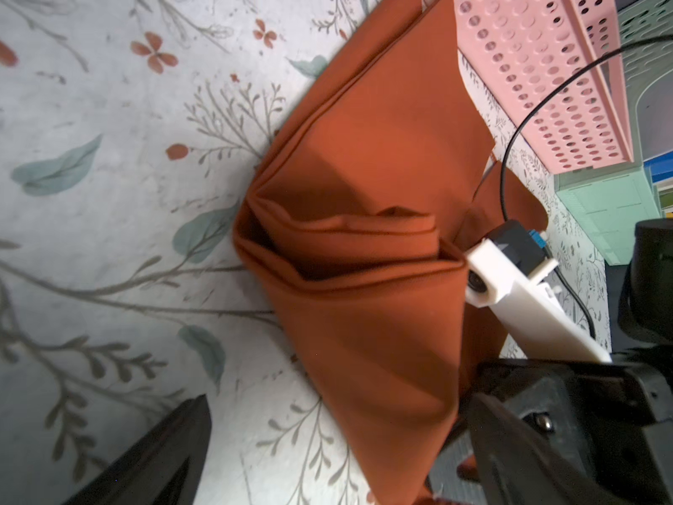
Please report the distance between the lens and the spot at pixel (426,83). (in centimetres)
21.3
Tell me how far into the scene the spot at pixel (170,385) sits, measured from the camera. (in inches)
3.9
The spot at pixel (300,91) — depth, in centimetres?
14.9
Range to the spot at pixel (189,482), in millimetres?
88
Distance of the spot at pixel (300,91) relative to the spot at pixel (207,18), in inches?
1.9
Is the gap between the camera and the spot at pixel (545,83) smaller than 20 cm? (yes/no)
no
